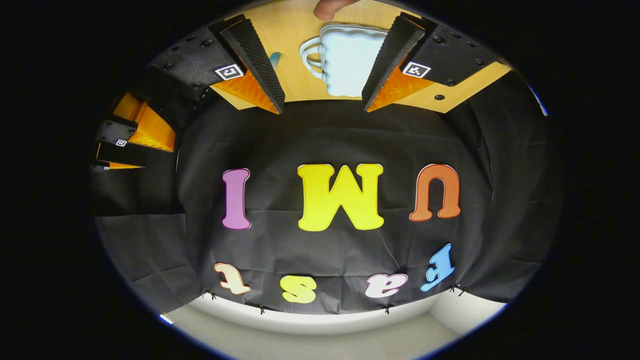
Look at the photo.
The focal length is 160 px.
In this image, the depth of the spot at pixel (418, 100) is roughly five hundred thirty-five millimetres.
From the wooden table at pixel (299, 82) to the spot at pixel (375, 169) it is four hundred eighty-one millimetres.
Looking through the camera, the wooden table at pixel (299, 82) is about four hundred ninety-four millimetres away.
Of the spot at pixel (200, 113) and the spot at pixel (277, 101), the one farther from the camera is the spot at pixel (200, 113).
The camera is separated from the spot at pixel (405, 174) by five hundred seventy-eight millimetres.
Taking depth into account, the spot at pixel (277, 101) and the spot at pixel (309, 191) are four hundred ninety-five millimetres apart.
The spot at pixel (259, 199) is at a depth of six hundred seven millimetres.
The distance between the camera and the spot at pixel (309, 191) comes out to five hundred ninety-five millimetres.
